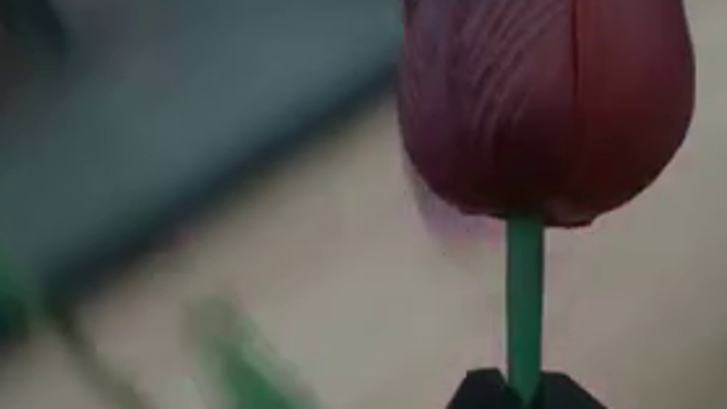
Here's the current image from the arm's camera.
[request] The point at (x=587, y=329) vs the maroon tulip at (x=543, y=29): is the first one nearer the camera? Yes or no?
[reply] no
